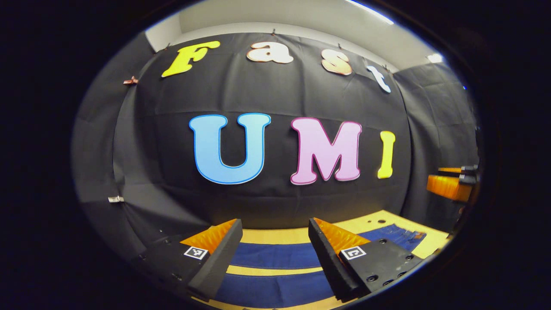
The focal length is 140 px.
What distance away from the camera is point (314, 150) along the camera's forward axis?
1.753 ft

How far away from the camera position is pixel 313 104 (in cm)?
52.7

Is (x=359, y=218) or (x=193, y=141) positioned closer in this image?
(x=193, y=141)

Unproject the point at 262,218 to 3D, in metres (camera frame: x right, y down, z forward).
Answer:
(-0.058, 0.322, 0.574)

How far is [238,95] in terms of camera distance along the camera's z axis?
1.560 ft

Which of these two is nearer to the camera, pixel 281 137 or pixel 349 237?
pixel 349 237

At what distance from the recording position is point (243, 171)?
1.601ft

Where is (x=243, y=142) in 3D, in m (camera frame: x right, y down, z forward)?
(-0.115, -0.060, 0.488)

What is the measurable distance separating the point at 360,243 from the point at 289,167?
0.458m

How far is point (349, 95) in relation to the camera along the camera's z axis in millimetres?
544

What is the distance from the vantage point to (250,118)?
48.3 cm

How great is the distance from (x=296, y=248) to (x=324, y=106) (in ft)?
2.289

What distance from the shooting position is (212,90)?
444mm

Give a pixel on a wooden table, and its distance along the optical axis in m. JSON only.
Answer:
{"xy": [276, 235], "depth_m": 0.570}

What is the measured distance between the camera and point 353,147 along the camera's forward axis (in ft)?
1.819

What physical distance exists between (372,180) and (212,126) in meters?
0.834

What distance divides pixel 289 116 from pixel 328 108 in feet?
0.625
